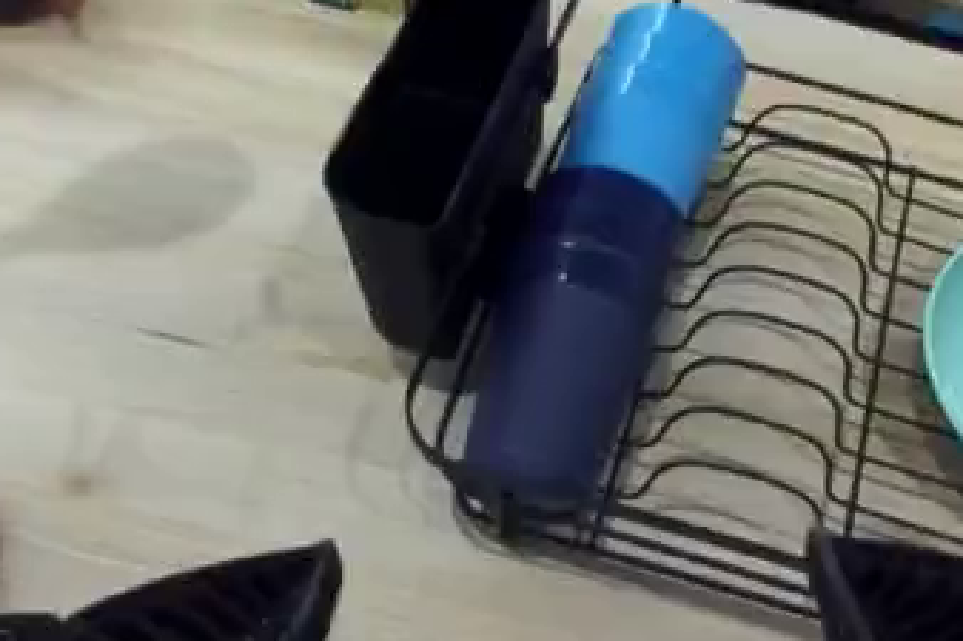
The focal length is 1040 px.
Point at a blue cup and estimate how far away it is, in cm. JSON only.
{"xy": [665, 84], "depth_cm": 48.2}
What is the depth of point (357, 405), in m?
0.499
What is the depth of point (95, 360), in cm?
50.0
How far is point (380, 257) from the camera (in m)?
0.410
